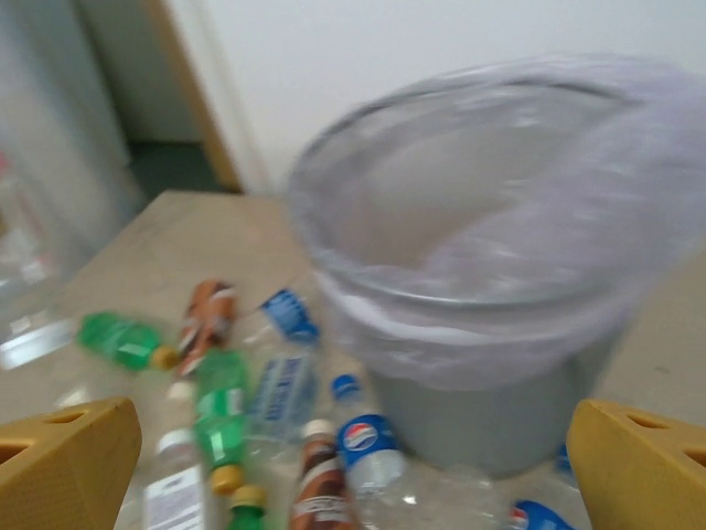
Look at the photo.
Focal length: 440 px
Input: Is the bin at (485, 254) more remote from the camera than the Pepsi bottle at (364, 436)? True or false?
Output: False
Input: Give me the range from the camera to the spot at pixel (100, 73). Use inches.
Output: 114.8 in
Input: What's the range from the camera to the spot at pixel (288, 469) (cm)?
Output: 44.0 cm
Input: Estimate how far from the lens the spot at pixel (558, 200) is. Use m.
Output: 0.215 m
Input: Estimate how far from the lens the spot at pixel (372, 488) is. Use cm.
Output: 36.6 cm
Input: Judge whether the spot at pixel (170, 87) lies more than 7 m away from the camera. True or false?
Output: False
